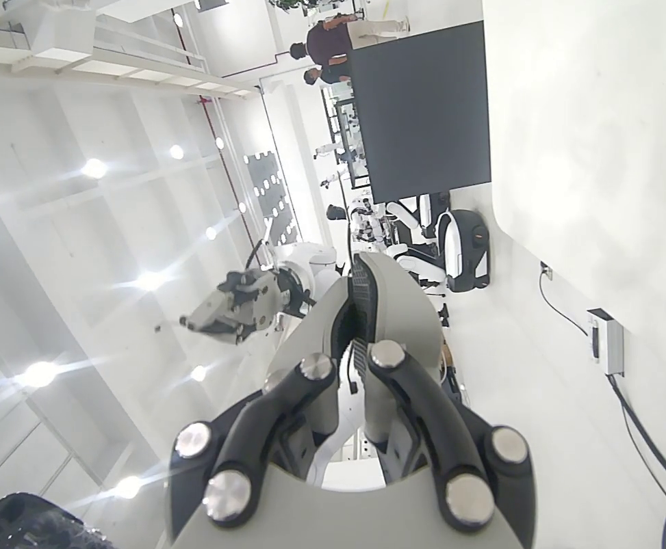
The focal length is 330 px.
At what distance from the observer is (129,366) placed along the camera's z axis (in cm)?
443.0

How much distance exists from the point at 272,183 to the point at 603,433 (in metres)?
7.042

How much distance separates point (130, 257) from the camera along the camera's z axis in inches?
192.47

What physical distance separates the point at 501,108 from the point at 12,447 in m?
4.930

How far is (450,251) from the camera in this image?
112.94 inches

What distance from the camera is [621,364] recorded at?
124.4cm

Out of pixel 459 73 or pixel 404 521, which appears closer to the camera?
pixel 404 521

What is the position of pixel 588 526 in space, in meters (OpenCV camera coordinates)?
(1.384, 1.362, 1.606)

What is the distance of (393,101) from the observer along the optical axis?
61.40 inches

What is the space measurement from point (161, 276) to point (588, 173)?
5.761 metres

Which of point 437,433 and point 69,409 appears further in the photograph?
point 69,409

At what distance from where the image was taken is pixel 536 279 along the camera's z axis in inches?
76.10

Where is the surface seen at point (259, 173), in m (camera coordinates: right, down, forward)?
(-1.518, -2.246, 7.333)

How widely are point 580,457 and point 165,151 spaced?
688.5cm

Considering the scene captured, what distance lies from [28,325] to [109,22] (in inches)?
172.15

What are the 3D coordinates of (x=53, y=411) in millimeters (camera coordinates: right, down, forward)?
(-3194, 1577, 3657)

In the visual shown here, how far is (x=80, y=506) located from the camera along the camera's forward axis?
3.666 metres

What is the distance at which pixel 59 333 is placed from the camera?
153.60 inches

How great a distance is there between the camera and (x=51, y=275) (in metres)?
3.858

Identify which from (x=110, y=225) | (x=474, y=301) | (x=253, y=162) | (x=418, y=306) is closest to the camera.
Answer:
(x=418, y=306)

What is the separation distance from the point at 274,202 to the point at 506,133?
7297 mm

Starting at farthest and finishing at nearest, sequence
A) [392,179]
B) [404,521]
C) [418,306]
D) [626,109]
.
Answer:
[392,179]
[626,109]
[418,306]
[404,521]

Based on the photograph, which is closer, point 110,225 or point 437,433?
point 437,433
